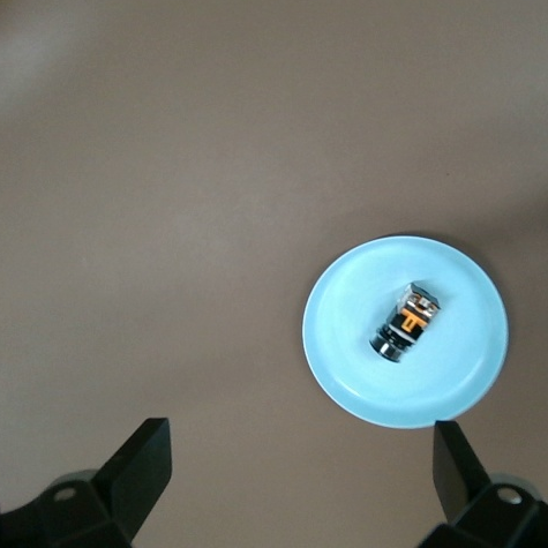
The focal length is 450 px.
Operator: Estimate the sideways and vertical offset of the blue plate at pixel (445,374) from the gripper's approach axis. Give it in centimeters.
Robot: Right 12.0 cm, down 5.4 cm
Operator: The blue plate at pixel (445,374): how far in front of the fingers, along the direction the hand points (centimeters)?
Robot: About 25.8 cm
